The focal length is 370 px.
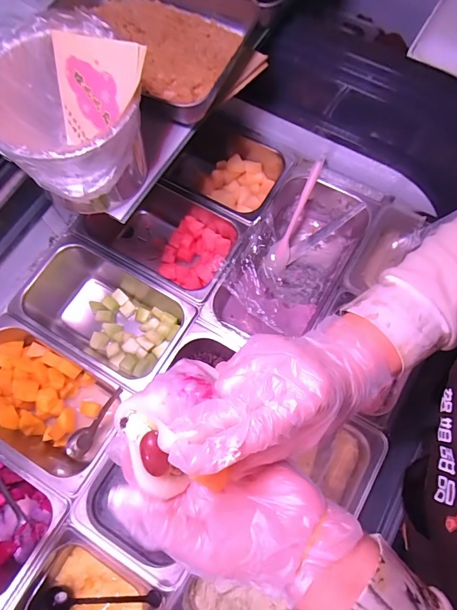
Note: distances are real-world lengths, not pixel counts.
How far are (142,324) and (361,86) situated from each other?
0.491 m

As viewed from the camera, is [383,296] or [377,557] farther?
[383,296]

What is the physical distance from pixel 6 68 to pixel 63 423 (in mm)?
462

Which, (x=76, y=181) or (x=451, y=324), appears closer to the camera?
(x=451, y=324)

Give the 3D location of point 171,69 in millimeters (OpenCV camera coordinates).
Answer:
(-73, -297, 488)

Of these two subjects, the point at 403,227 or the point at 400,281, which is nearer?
the point at 400,281

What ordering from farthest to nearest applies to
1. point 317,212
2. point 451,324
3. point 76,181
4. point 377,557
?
point 317,212
point 76,181
point 451,324
point 377,557

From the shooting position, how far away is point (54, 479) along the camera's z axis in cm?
48.3

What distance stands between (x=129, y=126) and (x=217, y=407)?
27.5cm

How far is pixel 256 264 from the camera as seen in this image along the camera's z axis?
61.7cm

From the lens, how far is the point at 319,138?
63.4cm

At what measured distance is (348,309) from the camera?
319mm

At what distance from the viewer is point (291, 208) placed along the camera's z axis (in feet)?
2.317

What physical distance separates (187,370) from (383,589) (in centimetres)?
19.2

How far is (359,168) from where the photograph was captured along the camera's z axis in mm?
645

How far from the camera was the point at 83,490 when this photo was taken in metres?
0.476

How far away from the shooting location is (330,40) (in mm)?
549

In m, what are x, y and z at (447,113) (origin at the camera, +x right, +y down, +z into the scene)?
(0.304, -0.263, 0.535)

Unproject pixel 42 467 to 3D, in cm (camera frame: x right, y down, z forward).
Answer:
(-26.1, 22.9, 49.4)

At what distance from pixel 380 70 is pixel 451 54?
0.114 m

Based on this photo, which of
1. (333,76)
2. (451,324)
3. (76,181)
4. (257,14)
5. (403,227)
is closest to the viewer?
(451,324)

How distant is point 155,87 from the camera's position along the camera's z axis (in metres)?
0.476

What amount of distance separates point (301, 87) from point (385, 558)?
2.179 ft
